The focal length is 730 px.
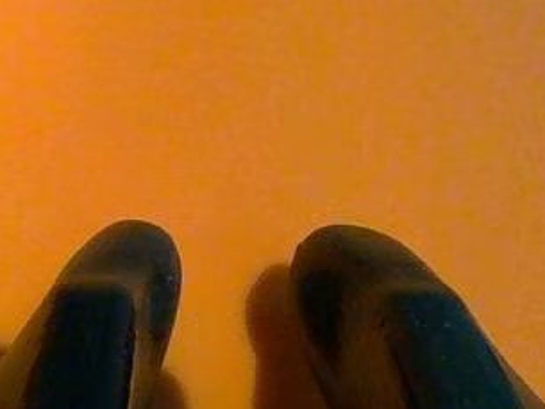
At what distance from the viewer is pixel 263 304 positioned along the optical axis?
114 millimetres

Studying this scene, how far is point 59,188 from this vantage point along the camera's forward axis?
0.116 meters

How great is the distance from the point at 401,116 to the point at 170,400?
7.1 cm

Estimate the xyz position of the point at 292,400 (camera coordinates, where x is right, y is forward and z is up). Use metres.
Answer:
(0.003, 0.106, -0.028)

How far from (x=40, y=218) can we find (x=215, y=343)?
3.4 centimetres

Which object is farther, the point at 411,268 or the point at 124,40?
the point at 124,40

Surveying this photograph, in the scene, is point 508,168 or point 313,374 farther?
point 508,168

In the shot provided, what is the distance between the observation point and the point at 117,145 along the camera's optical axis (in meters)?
0.123

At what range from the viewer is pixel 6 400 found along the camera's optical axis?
0.208 ft

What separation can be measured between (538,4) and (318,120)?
6.7 cm

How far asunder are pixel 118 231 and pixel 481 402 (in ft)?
0.164

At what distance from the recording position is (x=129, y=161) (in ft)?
0.400

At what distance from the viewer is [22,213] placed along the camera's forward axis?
4.39 inches

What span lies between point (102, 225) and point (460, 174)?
66mm

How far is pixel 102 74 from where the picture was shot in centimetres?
13.0

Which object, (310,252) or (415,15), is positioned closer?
(310,252)

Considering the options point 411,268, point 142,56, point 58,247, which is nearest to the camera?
point 411,268

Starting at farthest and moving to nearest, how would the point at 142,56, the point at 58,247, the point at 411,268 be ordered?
the point at 142,56 → the point at 58,247 → the point at 411,268

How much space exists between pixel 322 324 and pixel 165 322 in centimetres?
2.0

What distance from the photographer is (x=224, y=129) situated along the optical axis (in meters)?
0.130

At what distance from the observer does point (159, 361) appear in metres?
0.094

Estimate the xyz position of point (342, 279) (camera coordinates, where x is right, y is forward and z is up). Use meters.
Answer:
(0.008, 0.089, -0.009)

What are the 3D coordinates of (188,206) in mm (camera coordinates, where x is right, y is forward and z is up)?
(-14, 120, 0)
